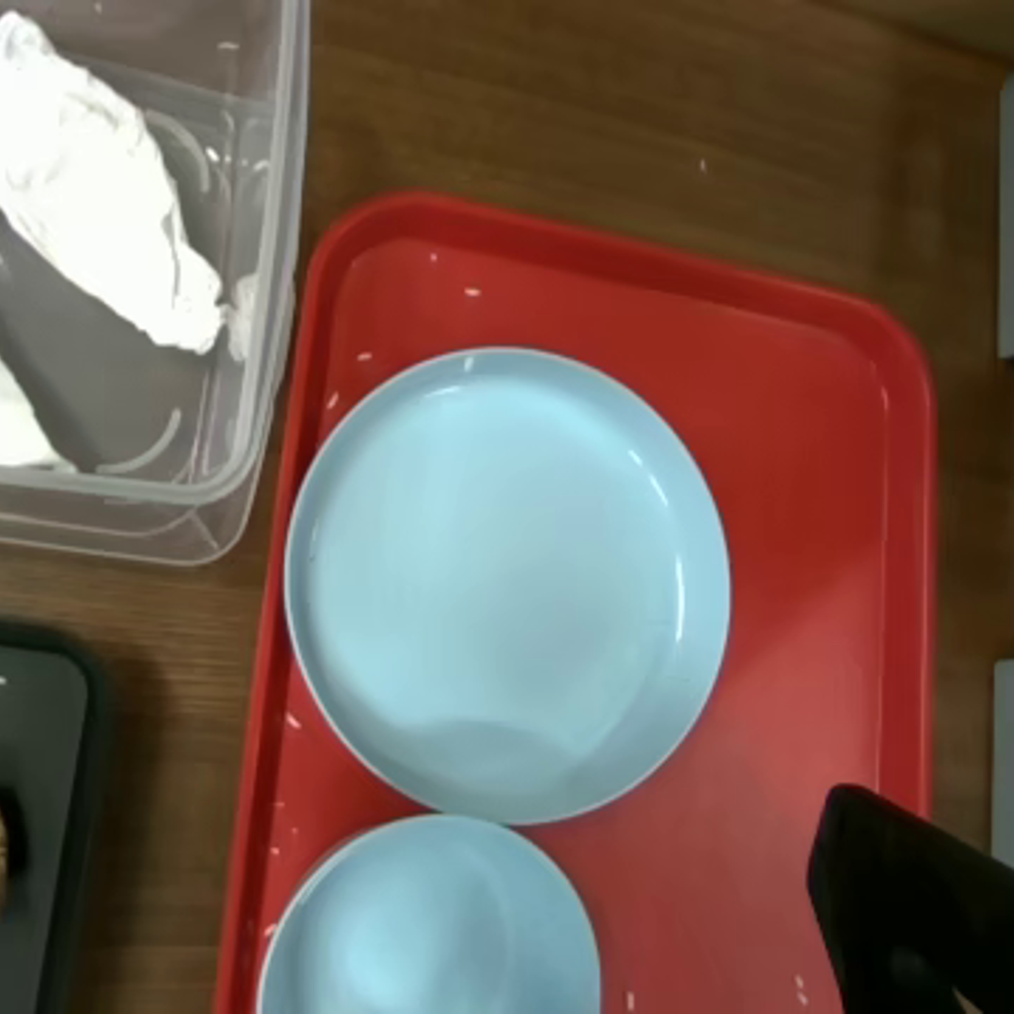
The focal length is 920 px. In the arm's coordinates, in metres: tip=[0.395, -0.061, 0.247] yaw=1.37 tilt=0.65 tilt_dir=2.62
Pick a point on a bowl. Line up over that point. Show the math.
Bowl: pixel (435, 925)
Going straight down, the gripper lands at: (209, 704)
Gap right in the picture ≈ 0.086 m
Gap up in the picture ≈ -0.081 m
Picture right, in the arm's axes = (cos(yaw), sin(yaw)) = (cos(1.37), sin(1.37)) = (0.199, 0.980)
Picture up, in the arm's axes = (-sin(yaw), cos(yaw)) = (-0.980, 0.199)
Move = gap right · picture right + gap up · picture up = 0.086 · (0.199, 0.980) + (-0.081) · (-0.980, 0.199) = (0.096, 0.068) m
New position = tip + move = (0.395, -0.061) + (0.096, 0.068) = (0.491, 0.007) m
Distance to move = √(0.096² + 0.068²) = 0.118 m
Lined up before the move (within 0.02 m)? 0.118 ≥ 0.02, so no
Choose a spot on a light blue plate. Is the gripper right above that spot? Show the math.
Light blue plate: pixel (508, 576)
Going straight down, the gripper lands at: (209, 704)
Gap right in the picture ≈ 0.118 m
Gap up in the picture ≈ 0.053 m
Picture right, in the arm's axes = (cos(yaw), sin(yaw)) = (cos(1.37), sin(1.37)) = (0.199, 0.980)
Picture up, in the arm's axes = (-sin(yaw), cos(yaw)) = (-0.980, 0.199)
Move = gap right · picture right + gap up · picture up = 0.118 · (0.199, 0.980) + 0.053 · (-0.980, 0.199) = (-0.028, 0.126) m
New position = tip + move = (0.395, -0.061) + (-0.028, 0.126) = (0.367, 0.065) m
Distance to move = √((-0.028)² + 0.126²) = 0.129 m
Lined up (within 0.02 m)? 0.129 ≥ 0.02, so no
